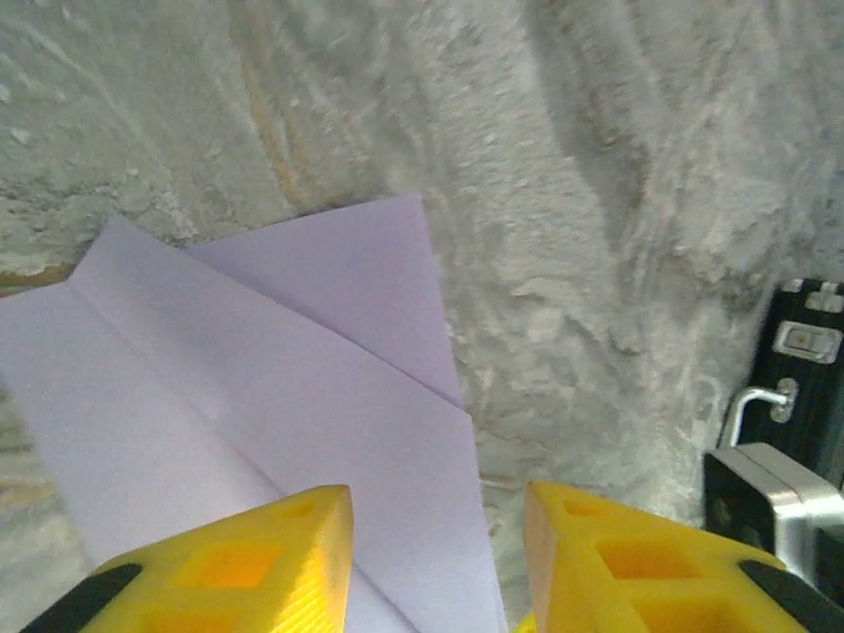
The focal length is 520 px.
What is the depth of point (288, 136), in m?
0.121
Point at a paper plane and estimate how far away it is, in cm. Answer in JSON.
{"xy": [264, 396], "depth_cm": 13.0}
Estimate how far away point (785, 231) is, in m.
0.423
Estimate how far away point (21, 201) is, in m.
0.090
